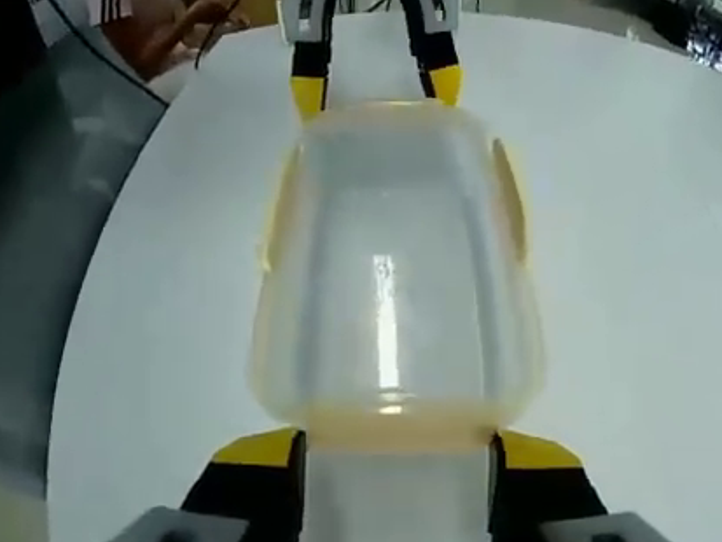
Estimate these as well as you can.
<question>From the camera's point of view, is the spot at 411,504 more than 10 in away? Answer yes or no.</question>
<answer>no</answer>
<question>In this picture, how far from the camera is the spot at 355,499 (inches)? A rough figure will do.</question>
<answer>6 in</answer>
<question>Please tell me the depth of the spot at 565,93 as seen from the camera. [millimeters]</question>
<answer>333 mm</answer>
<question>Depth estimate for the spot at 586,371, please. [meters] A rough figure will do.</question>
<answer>0.18 m</answer>
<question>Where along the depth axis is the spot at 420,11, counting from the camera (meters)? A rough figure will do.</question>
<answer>0.17 m</answer>
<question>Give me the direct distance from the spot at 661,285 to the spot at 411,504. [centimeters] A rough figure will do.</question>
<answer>22 cm</answer>
